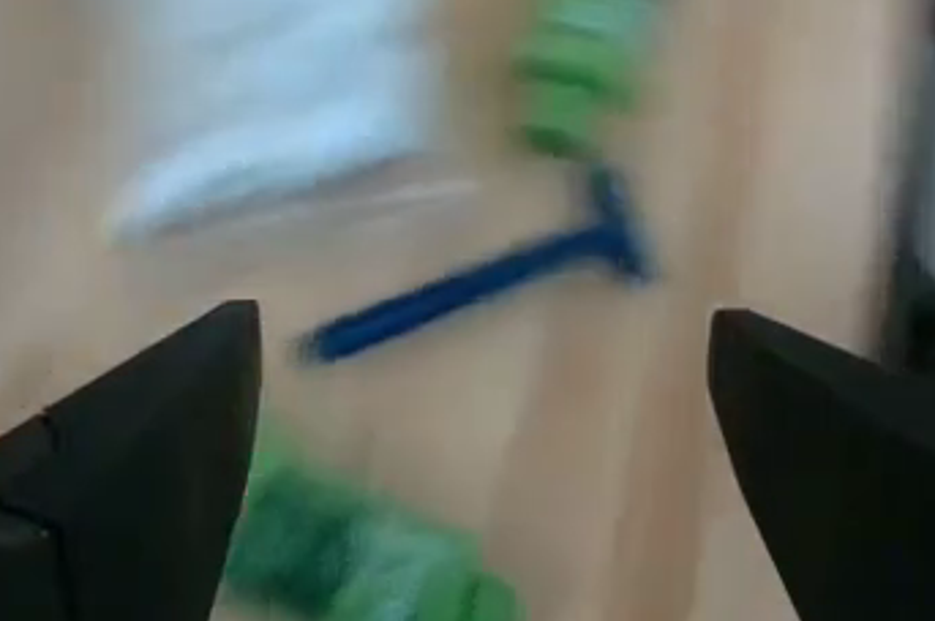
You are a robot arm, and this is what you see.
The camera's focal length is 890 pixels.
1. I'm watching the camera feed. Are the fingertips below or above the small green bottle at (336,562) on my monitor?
above
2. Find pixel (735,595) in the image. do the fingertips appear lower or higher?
higher
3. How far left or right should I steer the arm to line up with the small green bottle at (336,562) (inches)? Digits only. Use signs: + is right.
-1.1
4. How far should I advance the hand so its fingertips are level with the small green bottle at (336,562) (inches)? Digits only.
2.5
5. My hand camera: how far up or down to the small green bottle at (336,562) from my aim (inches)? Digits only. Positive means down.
3.7
